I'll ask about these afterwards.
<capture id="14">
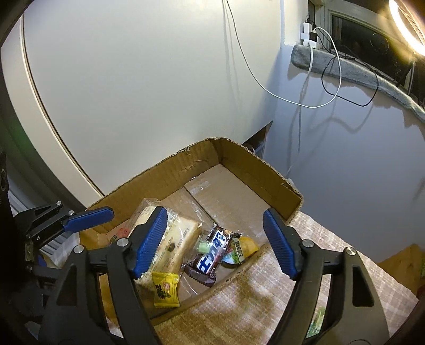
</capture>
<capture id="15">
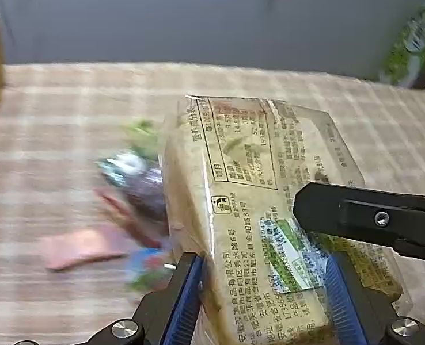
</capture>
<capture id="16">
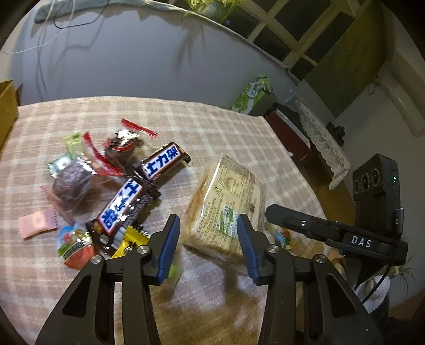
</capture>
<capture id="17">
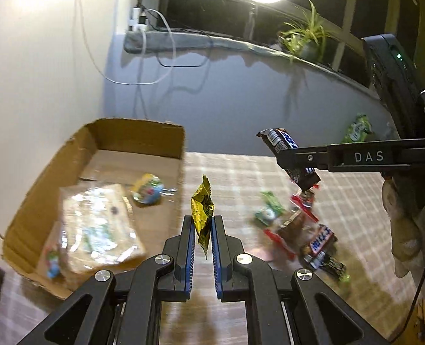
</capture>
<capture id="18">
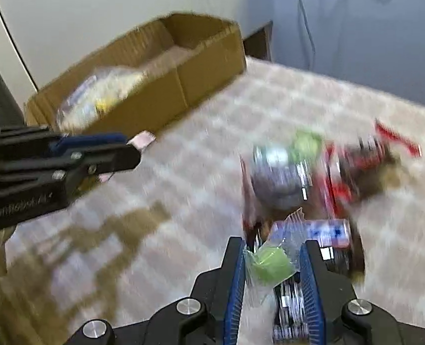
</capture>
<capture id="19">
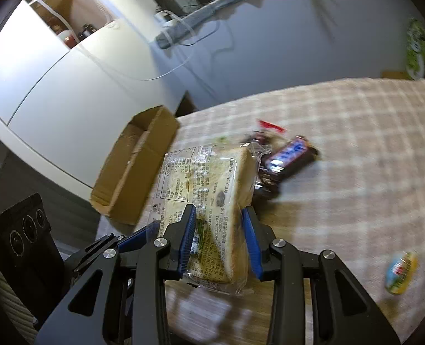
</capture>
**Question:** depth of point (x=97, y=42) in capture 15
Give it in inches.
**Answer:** 28.3 inches

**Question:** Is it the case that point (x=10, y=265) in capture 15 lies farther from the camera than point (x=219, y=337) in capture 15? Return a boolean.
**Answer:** true

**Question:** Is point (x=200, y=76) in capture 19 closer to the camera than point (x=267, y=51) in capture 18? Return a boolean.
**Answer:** true

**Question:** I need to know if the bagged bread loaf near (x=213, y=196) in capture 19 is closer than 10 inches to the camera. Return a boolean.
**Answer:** true

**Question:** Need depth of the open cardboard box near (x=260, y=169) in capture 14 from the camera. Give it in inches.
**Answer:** 8.5 inches

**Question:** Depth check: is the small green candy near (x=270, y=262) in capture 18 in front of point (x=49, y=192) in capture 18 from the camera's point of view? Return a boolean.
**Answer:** true

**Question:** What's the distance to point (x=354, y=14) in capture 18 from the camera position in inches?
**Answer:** 23.7 inches

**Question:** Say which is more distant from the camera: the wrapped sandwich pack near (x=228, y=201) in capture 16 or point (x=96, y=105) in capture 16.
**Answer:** point (x=96, y=105) in capture 16

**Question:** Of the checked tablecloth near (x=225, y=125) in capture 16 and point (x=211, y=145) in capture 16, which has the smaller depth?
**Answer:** point (x=211, y=145) in capture 16

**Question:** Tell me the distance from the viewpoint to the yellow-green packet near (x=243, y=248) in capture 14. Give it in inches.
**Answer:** 6.6 inches

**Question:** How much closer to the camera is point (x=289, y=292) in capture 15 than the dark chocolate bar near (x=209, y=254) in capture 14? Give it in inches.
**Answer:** 2.0 inches

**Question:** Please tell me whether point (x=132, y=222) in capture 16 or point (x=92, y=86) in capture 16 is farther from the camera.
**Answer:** point (x=92, y=86) in capture 16

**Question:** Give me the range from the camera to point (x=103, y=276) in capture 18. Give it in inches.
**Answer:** 8.8 inches

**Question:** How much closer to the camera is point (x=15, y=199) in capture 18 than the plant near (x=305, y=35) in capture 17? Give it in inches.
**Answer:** 17.1 inches

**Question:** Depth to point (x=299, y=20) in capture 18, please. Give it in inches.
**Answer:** 28.4 inches

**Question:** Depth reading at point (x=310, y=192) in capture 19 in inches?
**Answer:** 6.5 inches

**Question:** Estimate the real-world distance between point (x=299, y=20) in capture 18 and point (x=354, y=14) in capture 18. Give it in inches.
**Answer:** 6.3 inches

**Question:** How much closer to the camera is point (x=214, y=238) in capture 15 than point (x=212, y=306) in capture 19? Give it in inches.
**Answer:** 1.2 inches

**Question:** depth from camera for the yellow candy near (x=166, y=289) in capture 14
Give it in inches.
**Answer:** 4.9 inches

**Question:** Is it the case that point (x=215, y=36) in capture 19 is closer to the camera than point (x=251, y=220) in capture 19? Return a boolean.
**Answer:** false

